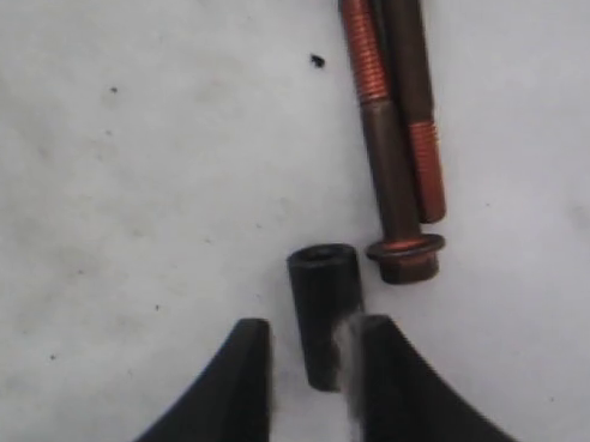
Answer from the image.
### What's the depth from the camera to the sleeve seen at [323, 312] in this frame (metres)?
0.15m or so.

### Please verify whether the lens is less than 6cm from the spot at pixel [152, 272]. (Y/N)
N

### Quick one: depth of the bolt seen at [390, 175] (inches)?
6in from the camera.

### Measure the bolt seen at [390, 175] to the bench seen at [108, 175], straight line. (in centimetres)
roughly 7cm

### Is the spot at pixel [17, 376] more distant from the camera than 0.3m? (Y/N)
N

